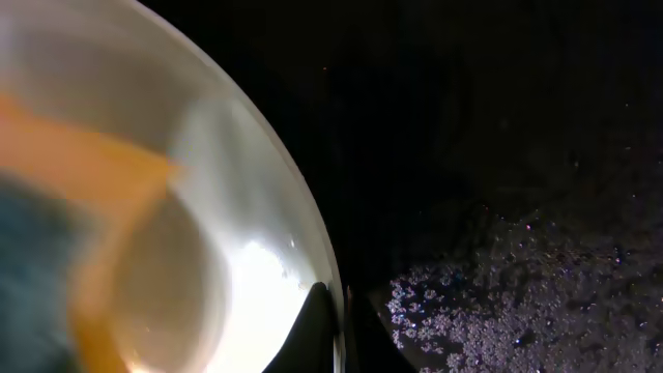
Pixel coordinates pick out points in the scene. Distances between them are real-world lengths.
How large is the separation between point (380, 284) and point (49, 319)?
11.1 centimetres

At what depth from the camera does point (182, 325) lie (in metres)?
0.108

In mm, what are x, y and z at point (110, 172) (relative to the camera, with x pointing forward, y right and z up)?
(97, -64, 4)

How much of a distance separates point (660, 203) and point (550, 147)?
0.032m

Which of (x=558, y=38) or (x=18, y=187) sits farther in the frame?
(x=18, y=187)

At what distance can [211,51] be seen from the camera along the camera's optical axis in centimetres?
8.6

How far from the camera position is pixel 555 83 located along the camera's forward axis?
0.082 metres

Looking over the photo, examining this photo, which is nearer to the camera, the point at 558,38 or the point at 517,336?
the point at 558,38

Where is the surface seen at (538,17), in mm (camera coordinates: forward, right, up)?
(79, 50, 40)

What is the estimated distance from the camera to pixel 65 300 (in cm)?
11.0

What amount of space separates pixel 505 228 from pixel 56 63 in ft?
0.428

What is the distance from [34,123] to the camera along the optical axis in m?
0.095

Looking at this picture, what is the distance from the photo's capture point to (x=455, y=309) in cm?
10.2

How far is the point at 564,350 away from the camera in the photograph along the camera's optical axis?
0.100 m

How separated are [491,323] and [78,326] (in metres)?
0.134

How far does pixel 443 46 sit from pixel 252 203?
0.213 feet

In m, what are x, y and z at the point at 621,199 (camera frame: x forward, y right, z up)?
(0.087, 0.076, -0.004)

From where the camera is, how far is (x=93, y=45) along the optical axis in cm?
8.7

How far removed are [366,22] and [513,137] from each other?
0.048 metres

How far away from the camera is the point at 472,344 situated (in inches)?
4.09
